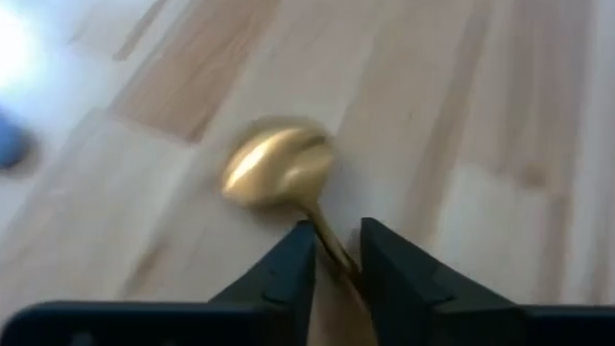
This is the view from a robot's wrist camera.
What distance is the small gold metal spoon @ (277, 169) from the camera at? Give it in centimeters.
roughly 9.3 centimeters
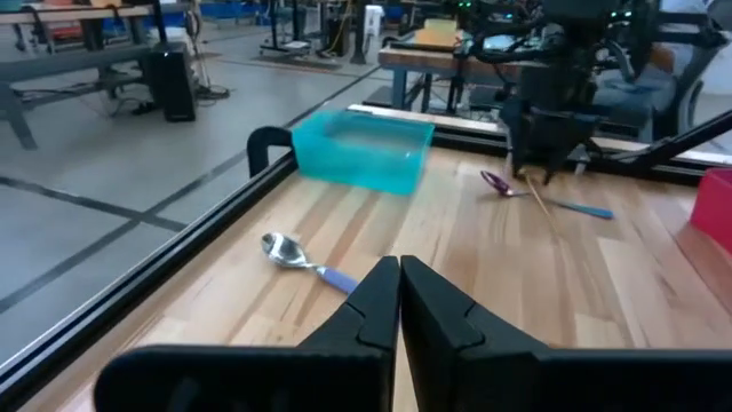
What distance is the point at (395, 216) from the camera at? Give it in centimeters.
roughly 46.1 centimeters
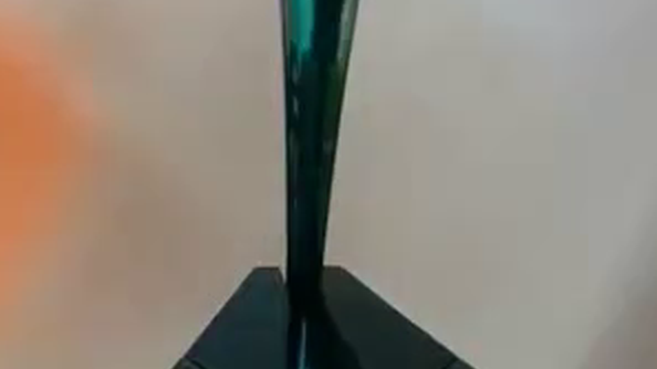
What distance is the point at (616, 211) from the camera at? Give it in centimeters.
roughly 20.7 centimeters
